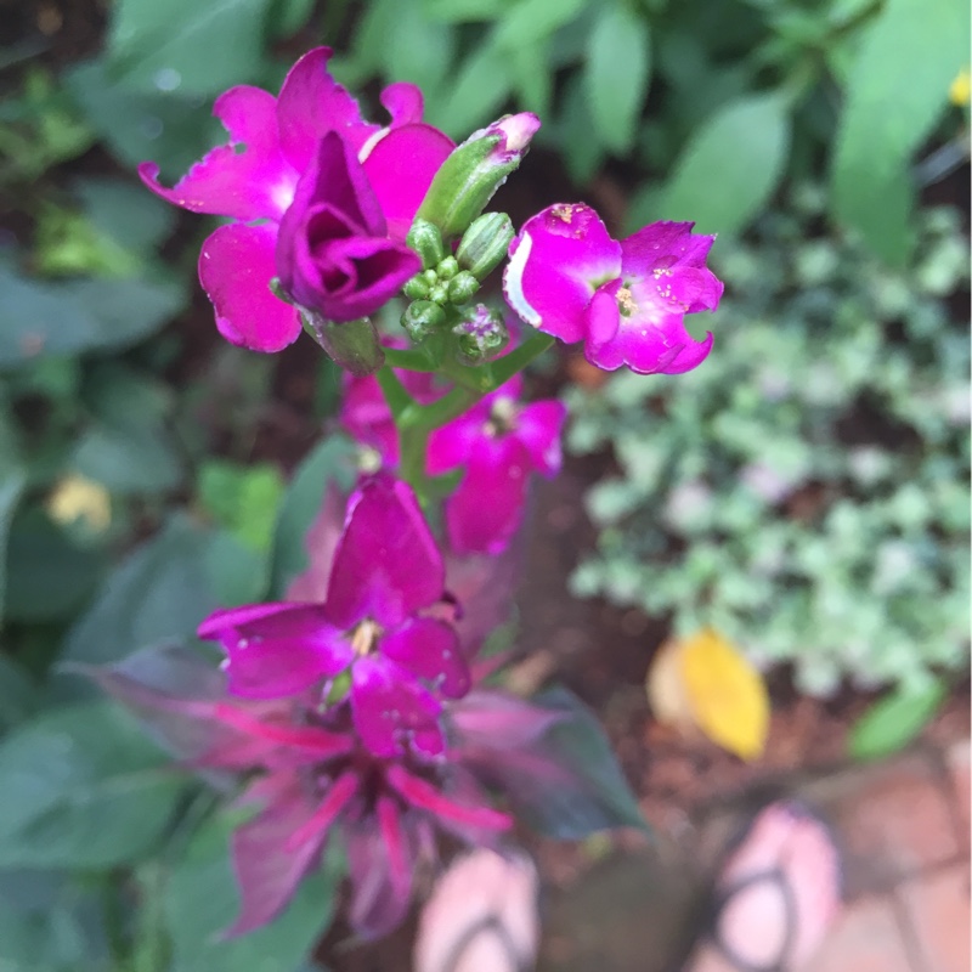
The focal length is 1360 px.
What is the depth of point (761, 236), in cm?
41.1
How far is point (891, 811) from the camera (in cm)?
42.2
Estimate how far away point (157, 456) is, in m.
0.39
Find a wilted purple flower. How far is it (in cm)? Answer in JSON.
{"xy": [305, 786], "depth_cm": 24.1}
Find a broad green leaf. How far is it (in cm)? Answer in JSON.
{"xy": [306, 507], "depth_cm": 28.3}
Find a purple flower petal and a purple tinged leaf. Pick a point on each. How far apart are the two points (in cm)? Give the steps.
Purple flower petal: pixel (340, 239), depth ~ 16.6 cm
Purple tinged leaf: pixel (559, 774), depth ~ 25.2 cm
Offset across the image ~ 8.9 cm
Depth offset = 25.2 - 16.6 = 8.6 cm
Distance = sqrt(offset across the image**2 + depth offset**2) = sqrt(8.9**2 + 8.6**2) = 12.4 cm
